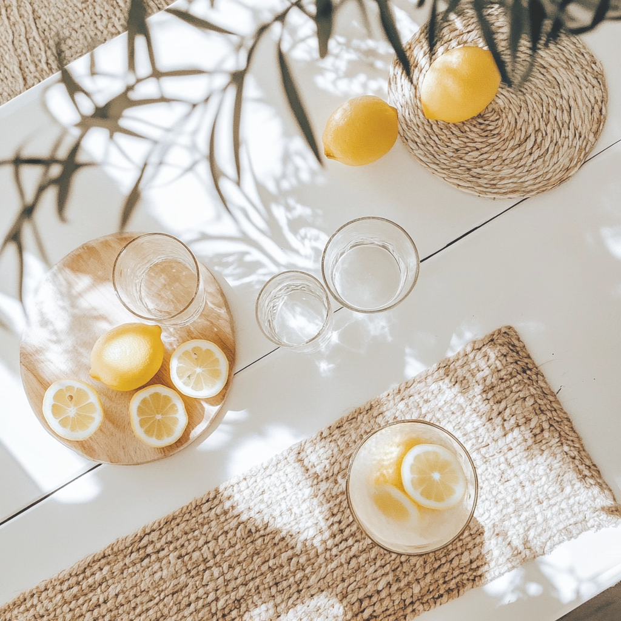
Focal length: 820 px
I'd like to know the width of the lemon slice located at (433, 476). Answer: 58 millimeters
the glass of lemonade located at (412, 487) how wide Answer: 108 millimeters
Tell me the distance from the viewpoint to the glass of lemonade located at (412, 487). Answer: 671 millimeters
